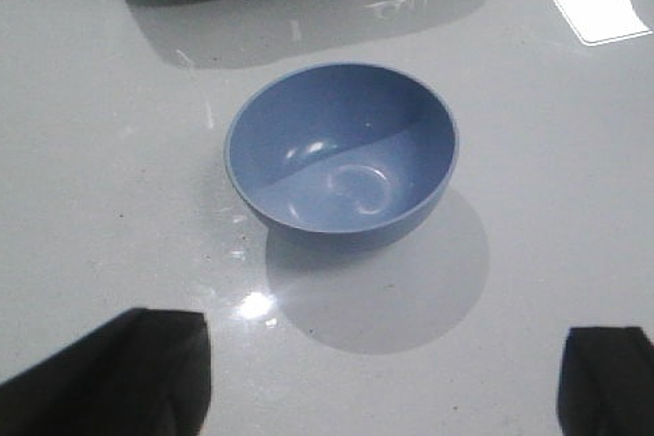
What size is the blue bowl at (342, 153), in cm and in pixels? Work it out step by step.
Real size ~ 13.1 cm
Edges: (226, 156), (456, 156)
Apparent size = 456 - 226 = 230 px
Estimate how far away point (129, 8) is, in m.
0.55
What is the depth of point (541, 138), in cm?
45.5
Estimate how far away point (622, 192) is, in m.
0.42
